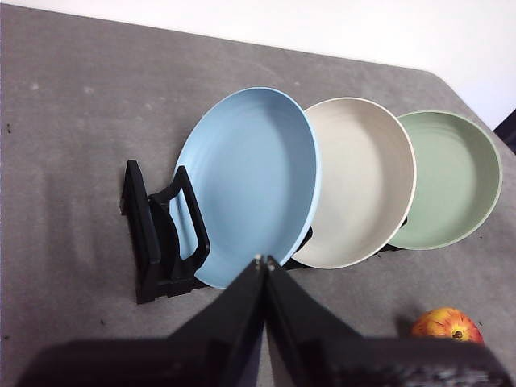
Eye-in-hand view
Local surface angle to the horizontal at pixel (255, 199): 62°
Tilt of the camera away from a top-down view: 45°
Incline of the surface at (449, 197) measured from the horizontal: 50°
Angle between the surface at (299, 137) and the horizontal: 87°
